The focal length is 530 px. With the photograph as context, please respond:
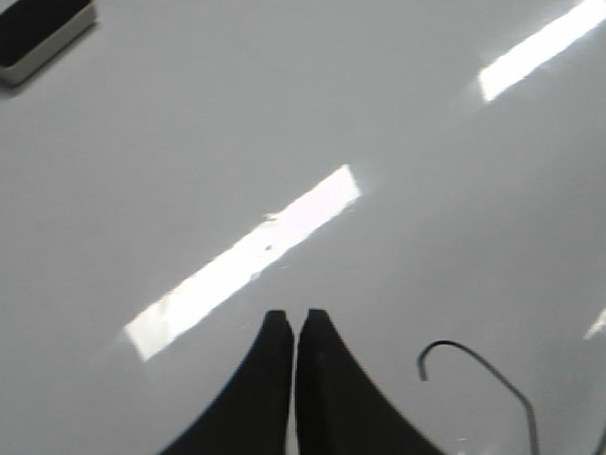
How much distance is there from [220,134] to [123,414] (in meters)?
0.21

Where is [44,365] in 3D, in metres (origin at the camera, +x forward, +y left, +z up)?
(0.309, 0.148, -0.079)

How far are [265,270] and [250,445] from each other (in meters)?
0.28

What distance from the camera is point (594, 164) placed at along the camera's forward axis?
0.41m

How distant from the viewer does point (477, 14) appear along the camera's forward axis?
1.678 ft

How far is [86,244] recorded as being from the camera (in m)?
0.35

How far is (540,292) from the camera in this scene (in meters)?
0.35

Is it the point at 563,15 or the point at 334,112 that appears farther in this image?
the point at 563,15

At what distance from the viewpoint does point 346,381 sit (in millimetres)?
86

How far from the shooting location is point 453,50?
1.577 feet

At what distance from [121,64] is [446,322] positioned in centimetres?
33.7

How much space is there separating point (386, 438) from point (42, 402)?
283mm

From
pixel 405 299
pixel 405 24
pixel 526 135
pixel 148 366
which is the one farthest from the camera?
pixel 405 24

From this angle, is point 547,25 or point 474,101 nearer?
point 474,101

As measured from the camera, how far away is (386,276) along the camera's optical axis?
0.35m

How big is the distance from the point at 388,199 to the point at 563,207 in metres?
0.13

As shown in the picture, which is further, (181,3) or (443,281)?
(181,3)

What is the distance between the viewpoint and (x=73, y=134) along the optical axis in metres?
0.41

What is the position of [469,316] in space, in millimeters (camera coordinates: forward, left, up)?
(340, -105, -55)

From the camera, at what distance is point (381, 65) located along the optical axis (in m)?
0.47

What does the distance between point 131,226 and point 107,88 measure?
144 mm

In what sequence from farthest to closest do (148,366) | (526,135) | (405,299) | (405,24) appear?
(405,24) → (526,135) → (405,299) → (148,366)

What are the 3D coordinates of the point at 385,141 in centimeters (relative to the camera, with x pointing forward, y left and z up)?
(41.8, -6.6, 6.9)
